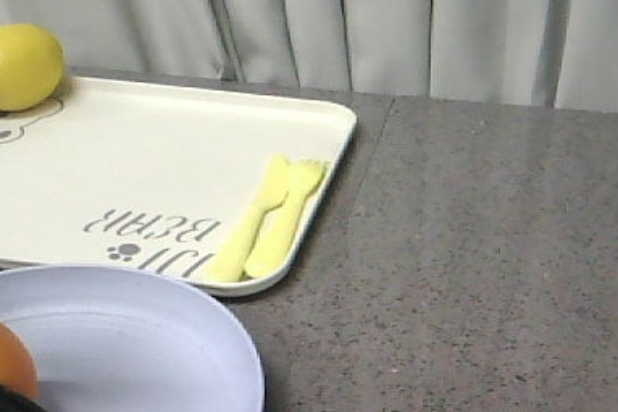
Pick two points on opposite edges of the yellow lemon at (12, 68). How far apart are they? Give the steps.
Actual size: about 6.7 cm
Endpoints: (12, 25), (12, 110)
Size in the image = 110 - 25 = 85 px
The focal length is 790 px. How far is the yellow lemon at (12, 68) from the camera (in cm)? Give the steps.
Depth = focal length * actual size / size in the image = 790 * 6.7 / 85 = 62.3 cm
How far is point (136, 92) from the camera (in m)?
0.684
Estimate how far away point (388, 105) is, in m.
0.697
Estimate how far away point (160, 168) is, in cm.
58.9
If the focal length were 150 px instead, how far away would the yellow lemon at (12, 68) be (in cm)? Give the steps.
Depth = focal length * actual size / size in the image = 150 * 6.7 / 85 = 11.8 cm
